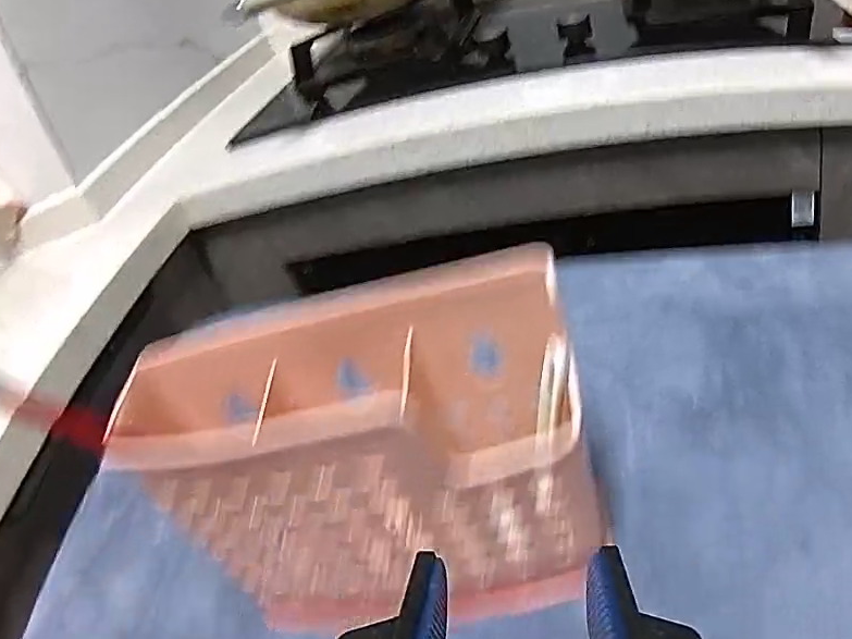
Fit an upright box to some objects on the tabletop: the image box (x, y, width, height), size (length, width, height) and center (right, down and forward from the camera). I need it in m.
- pink plastic basket: [107, 246, 496, 383]; [0.189, 0.076, 0.147]; [-0.024, 0.070, 0.291] m

